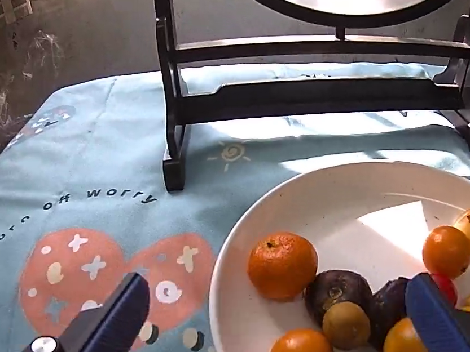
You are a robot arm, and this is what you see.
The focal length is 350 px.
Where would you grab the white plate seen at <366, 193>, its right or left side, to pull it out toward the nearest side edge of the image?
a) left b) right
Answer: b)
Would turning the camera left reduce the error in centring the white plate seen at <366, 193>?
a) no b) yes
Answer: a)
